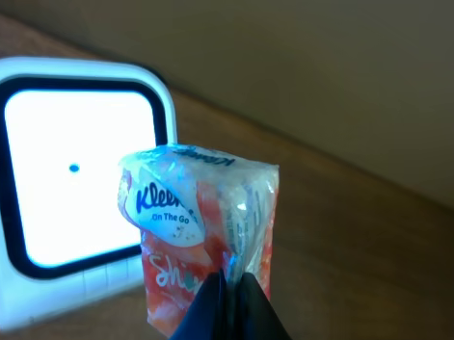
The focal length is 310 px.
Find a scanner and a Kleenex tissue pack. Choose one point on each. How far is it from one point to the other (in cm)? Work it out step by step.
Scanner: pixel (70, 125), depth ~ 13.1 cm
Kleenex tissue pack: pixel (200, 240), depth ~ 9.9 cm
Offset in the image plane ~ 7.1 cm
Depth offset = 13.1 - 9.9 = 3.2 cm
Straight-line distance = sqrt(offset in the image plane**2 + depth offset**2) = sqrt(7.1**2 + 3.2**2) = 7.8 cm
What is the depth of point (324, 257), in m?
0.32
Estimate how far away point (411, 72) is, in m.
0.22
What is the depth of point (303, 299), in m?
0.29
